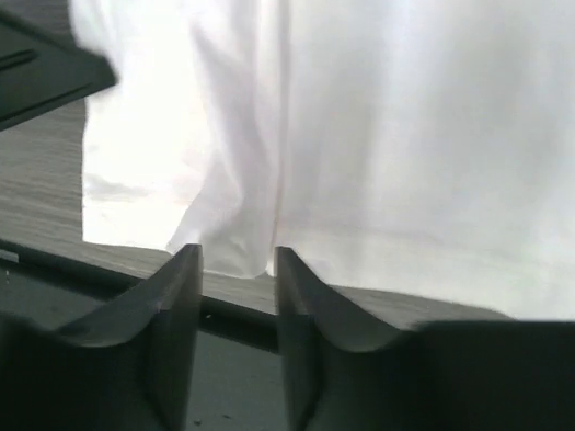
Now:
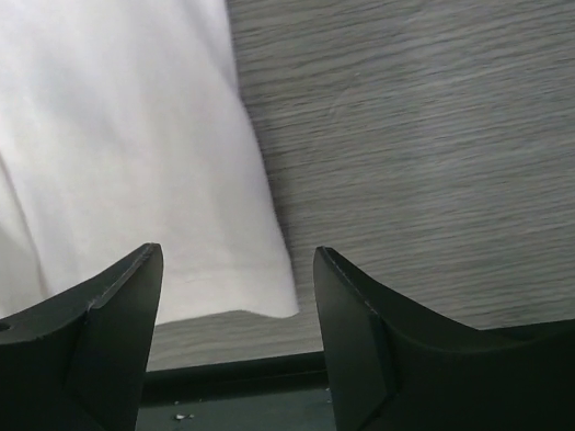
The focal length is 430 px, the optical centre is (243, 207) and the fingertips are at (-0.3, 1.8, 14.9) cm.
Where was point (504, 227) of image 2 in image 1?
out of view
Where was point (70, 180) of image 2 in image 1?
[345, 101]
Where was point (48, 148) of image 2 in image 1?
[339, 55]
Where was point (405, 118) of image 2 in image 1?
out of view
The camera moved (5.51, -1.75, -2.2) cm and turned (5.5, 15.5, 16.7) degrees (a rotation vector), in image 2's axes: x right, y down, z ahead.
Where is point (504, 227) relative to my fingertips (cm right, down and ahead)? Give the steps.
Match in image 1: out of view, so can't triangulate
Estimated depth ≈ 18.6 cm
Right of the camera = (x - centre x) × depth / focal length = (504 - 243) × 18.6 / 430 = 11.3 cm
Down from the camera = (y - centre y) × depth / focal length = (227 - 207) × 18.6 / 430 = 0.9 cm
From the fingertips = (right, down, depth) - fingertips = (11.3, 0.9, 18.6) - (-0.3, 1.8, 14.9) = (11.6, -0.9, 3.7) cm
If I closed now, would that point be between the fingertips? no
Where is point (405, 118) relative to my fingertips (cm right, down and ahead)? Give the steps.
Match in image 1: out of view, so can't triangulate
Estimated depth ≈ 18.0 cm
Right of the camera = (x - centre x) × depth / focal length = (405 - 243) × 18.0 / 430 = 6.8 cm
Down from the camera = (y - centre y) × depth / focal length = (118 - 207) × 18.0 / 430 = -3.7 cm
From the fingertips = (right, down, depth) - fingertips = (6.8, -3.7, 18.0) - (-0.3, 1.8, 14.9) = (7.1, -5.5, 3.1) cm
If I closed now, would that point be between the fingertips? no
